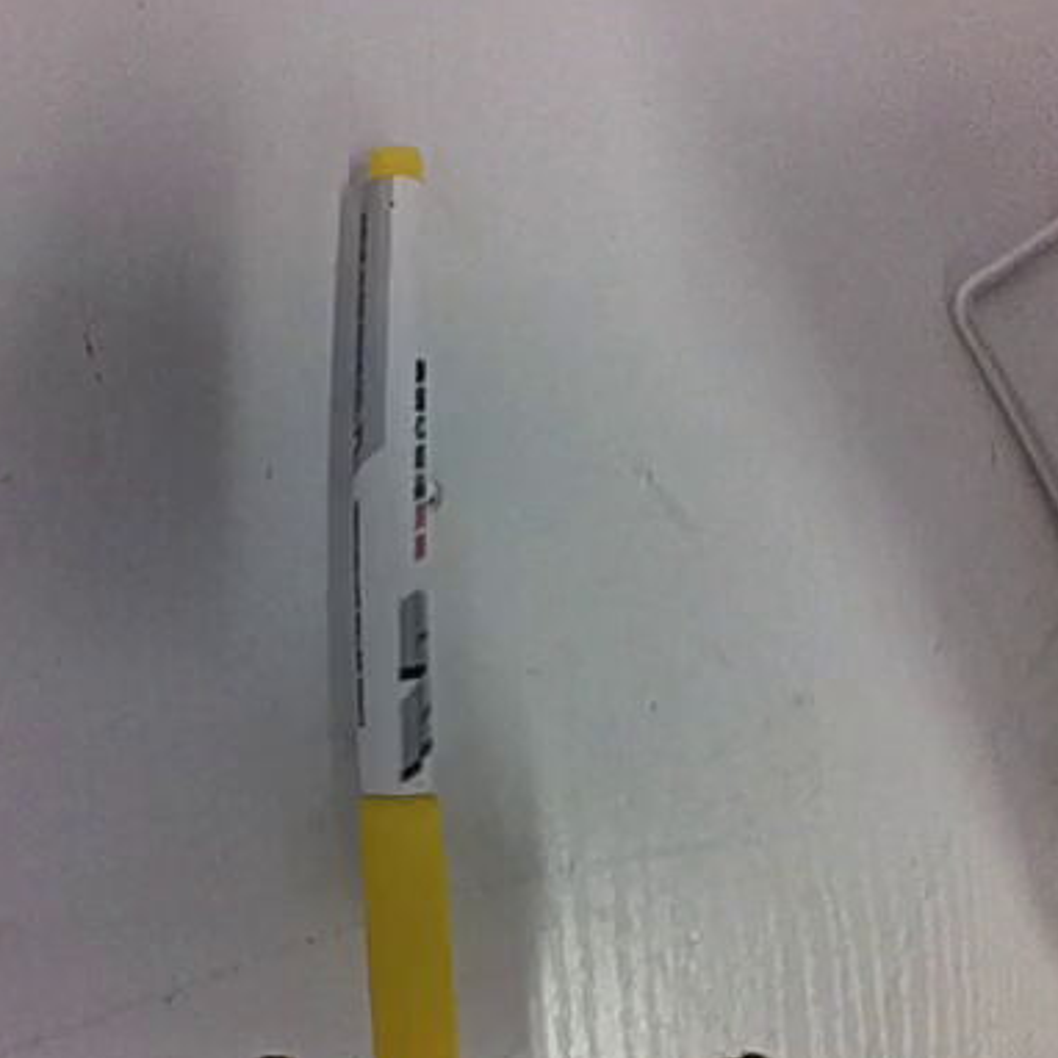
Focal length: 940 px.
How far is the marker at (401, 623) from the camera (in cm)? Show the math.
Actual span ≈ 1.2 cm
Edge pixels: (355, 625), (429, 622)
Span in pixels = √((429 - 355)² + (625 - 622)²) = 74 px
Distance = focal length × actual span / span in pixels = 940 × 1.2 / 74 = 15.2 cm
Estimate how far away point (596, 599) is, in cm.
15.2
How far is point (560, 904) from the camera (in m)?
0.147
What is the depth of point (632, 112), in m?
0.163
